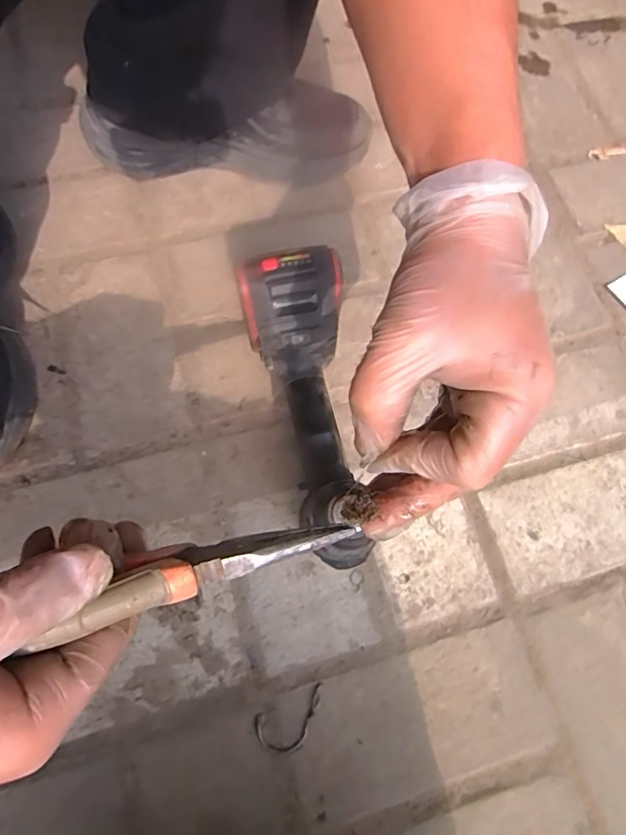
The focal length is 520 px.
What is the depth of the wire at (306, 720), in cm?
36.4
